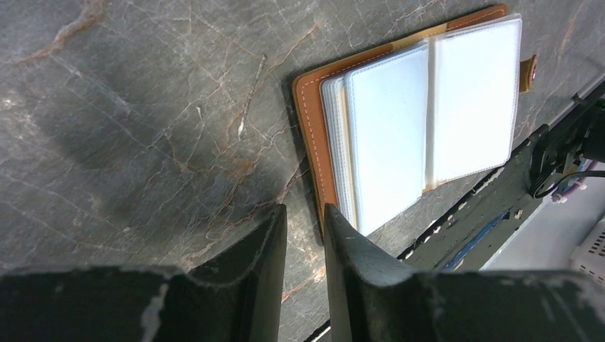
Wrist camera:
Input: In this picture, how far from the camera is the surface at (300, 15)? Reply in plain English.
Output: It's about 122 mm away.
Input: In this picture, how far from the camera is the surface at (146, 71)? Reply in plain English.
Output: It's about 100 mm away.
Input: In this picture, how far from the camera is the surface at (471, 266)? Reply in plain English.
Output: It's about 312 mm away.
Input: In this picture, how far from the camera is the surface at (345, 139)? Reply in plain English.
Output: It's about 142 mm away.
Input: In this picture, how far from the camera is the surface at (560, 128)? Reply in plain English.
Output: It's about 309 mm away.
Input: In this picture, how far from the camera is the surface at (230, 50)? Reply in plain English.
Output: It's about 112 mm away.
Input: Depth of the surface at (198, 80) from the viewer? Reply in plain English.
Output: Around 110 mm.
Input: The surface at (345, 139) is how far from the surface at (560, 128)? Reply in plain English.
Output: Just about 293 mm.
